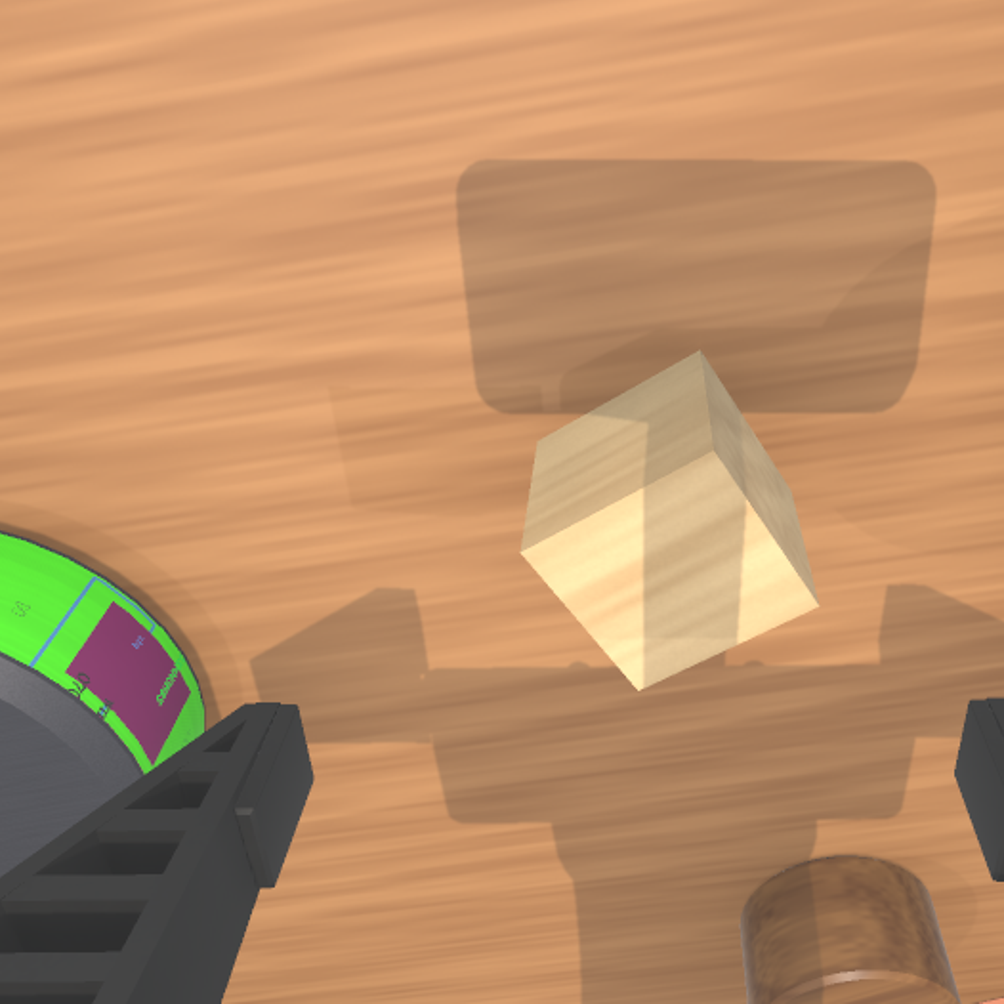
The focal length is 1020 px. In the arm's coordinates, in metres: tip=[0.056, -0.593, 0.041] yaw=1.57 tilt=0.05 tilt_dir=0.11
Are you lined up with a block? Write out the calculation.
Block: at (667, 525)
Going straight down, the gripper lands at: (634, 618)
Offset right in the image ≈ 0.005 m
Offset up in the image ≈ 0.018 m
Image right, in the arm's axes = (cos(yaw), sin(yaw)) = (cos(1.57), sin(1.57)) = (0.001, 1.000)
Image up, in the arm's axes = (-sin(yaw), cos(yaw)) = (-1.000, 0.001)
Move = offset right * image right + offset up * image up = 0.005 * (0.001, 1.000) + 0.018 * (-1.000, 0.001) = (-0.018, 0.005) m
Target = tip + move = (0.056, -0.593) + (-0.018, 0.005) = (0.038, -0.588) m
Length of the move = sqrt((-0.018)^2 + 0.005^2) = 0.019 m
Lined up (within 0.02 m)? 0.019 < 0.02, so yes
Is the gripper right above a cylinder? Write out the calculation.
Cylinder: at (844, 938)
Going straight down, the gripper lands at: (634, 618)
Offset right in the image ≈ 0.047 m
Offset up in the image ≈ -0.103 m
Image right, in the arm's axes = (cos(yaw), sin(yaw)) = (cos(1.57), sin(1.57)) = (0.001, 1.000)
Image up, in the arm's axes = (-sin(yaw), cos(yaw)) = (-1.000, 0.001)
Move = offset right * image right + offset up * image up = 0.047 * (0.001, 1.000) + (-0.103) * (-1.000, 0.001) = (0.103, 0.047) m
Target = tip + move = (0.056, -0.593) + (0.103, 0.047) = (0.159, -0.546) m
Length of the move = sqrt(0.103^2 + 0.047^2) = 0.113 m
Lined up (within 0.02 m)? 0.113 >= 0.02, so no
